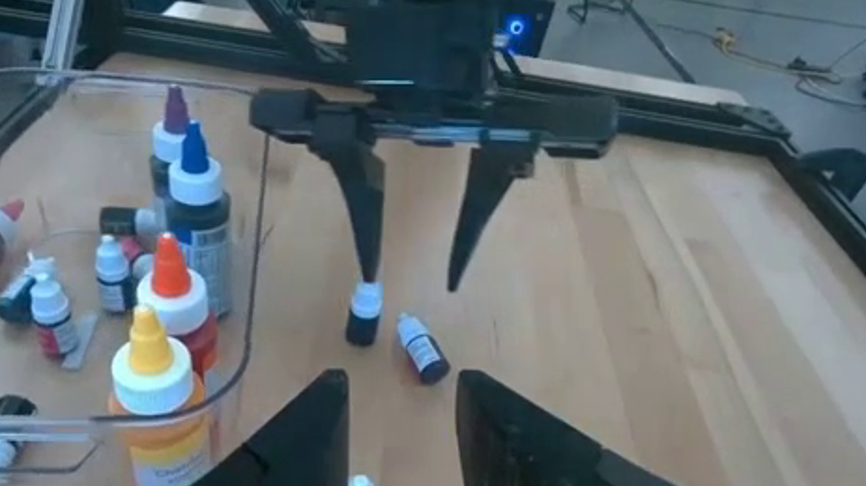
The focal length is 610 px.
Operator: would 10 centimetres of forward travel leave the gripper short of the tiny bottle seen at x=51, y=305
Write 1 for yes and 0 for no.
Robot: 1
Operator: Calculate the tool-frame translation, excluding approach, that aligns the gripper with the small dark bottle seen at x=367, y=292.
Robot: 0.3 centimetres to the left, 5.9 centimetres down
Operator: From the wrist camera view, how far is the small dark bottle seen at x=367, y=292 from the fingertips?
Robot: 23.6 centimetres
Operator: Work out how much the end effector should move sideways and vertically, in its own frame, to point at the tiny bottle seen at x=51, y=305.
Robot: 16.7 centimetres to the left, 5.5 centimetres down
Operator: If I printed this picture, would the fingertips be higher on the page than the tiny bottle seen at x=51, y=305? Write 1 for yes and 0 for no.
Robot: 0
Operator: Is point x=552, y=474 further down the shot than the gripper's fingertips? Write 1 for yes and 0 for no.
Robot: 1
